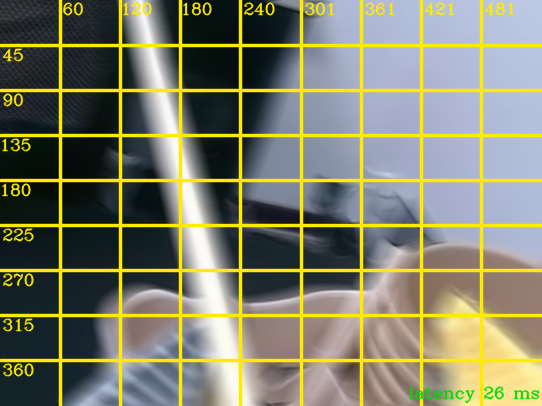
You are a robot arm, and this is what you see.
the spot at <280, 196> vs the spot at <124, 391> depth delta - 1.59 m
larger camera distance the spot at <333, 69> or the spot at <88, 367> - the spot at <333, 69>
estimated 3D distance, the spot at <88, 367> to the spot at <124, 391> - 0.30 m
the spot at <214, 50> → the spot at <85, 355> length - 1.09 m
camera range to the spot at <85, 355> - 0.39 m
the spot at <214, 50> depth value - 1.40 m
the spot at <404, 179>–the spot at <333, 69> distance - 0.30 m
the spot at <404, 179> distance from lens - 1.45 m
